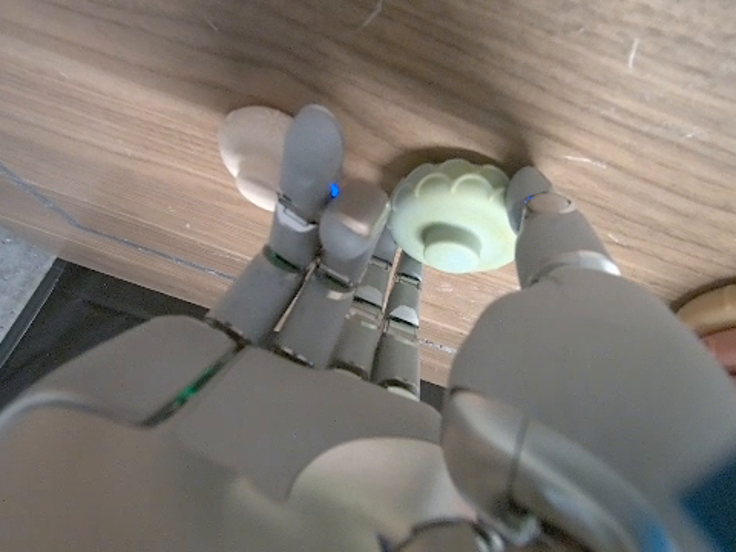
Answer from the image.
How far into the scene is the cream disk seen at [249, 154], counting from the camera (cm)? 14.9
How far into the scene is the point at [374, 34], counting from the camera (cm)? 10.8
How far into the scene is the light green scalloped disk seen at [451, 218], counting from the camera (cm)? 12.9
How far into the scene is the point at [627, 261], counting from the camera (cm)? 16.2
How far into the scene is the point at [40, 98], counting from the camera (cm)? 19.5
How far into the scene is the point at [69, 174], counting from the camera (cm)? 27.5
